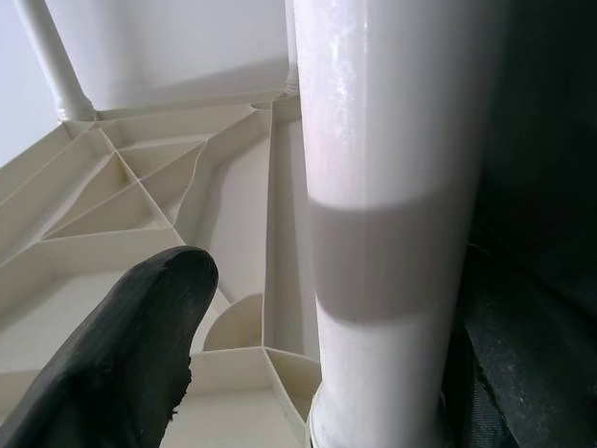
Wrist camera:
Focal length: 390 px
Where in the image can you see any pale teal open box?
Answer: pale teal open box not visible
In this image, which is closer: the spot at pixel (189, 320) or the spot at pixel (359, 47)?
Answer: the spot at pixel (359, 47)
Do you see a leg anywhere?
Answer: yep
